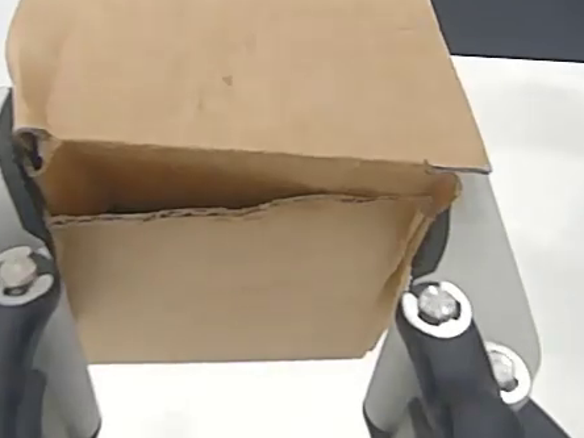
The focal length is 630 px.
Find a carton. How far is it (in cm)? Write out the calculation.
Pixel: (238, 57)
Edge pixels: (13, 132), (475, 123)
Size in pixels = √((475 − 13)² + (132 − 123)²) = 462 px
Real size ≈ 7.6 cm
Distance from the camera = focal length × real size ÷ size in pixels = 630 × 7.6 ÷ 462 = 10.4 cm
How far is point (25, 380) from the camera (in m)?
0.080
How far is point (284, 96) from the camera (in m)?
0.106
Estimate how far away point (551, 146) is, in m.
0.522
